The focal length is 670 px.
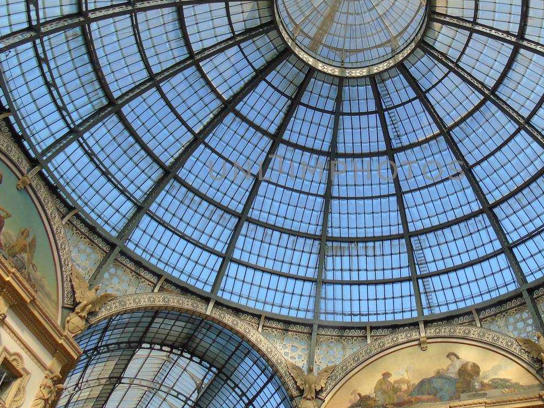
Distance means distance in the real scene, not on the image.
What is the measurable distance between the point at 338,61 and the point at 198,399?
23207mm

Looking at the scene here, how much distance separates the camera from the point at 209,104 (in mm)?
37180

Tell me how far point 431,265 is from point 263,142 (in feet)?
39.6

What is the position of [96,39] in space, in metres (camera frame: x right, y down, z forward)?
(-8.41, -7.95, 32.55)

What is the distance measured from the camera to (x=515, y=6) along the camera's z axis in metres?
32.1

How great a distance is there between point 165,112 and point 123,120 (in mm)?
2395

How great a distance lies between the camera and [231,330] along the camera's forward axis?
36890 mm

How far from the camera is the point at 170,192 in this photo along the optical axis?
37.7m

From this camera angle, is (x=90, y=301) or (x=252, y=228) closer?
(x=90, y=301)

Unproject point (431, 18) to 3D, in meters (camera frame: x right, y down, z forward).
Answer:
(8.51, -9.94, 34.48)

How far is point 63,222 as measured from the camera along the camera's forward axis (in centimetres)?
3341

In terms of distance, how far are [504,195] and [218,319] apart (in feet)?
56.3

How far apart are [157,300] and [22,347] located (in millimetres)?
8143

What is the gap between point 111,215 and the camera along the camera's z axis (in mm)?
35911

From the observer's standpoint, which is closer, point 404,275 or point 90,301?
point 90,301

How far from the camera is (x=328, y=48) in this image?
37.3m

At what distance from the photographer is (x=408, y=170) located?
3843 cm

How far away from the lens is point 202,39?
3539 cm

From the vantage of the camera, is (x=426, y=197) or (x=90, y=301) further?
(x=426, y=197)

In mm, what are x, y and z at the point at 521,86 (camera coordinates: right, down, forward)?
(13209, -6224, 33958)

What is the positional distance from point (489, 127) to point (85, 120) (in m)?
21.2
